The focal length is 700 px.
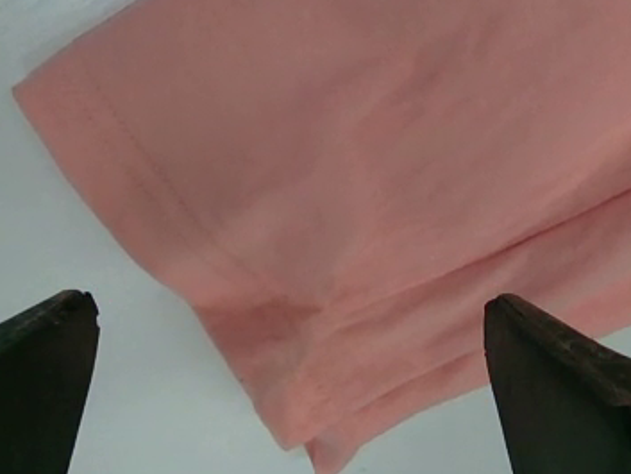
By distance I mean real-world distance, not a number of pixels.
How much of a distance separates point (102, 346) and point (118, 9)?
12.3 centimetres

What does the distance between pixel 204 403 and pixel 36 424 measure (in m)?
0.160

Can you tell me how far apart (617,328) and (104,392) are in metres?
0.191

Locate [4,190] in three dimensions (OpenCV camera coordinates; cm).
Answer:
(-10.0, -1.5, 22.4)

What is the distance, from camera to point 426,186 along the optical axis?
0.210m

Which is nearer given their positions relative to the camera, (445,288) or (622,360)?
(622,360)

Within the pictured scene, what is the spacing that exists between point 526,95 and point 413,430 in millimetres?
151

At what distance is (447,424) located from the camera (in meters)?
0.288

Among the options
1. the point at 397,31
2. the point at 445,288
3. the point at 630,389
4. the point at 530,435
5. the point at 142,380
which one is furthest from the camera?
the point at 142,380

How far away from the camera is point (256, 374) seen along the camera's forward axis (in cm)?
22.3

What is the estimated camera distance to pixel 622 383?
9.2 centimetres

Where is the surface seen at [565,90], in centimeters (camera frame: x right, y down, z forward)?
(7.1, -4.2, 19.7)

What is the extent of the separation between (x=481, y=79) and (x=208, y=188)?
8.4 centimetres

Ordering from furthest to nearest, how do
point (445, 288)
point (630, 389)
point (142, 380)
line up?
point (142, 380), point (445, 288), point (630, 389)

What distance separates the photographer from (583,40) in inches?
7.55

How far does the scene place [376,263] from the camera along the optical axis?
0.222 m

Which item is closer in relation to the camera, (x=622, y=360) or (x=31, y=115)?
(x=622, y=360)

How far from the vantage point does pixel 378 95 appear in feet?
0.648

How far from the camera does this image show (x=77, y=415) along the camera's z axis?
13.9 cm

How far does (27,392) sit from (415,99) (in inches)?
5.11

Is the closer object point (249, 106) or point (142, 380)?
point (249, 106)

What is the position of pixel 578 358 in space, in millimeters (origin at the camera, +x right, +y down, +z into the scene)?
(38, 18, 102)

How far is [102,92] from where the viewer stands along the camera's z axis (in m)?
0.193
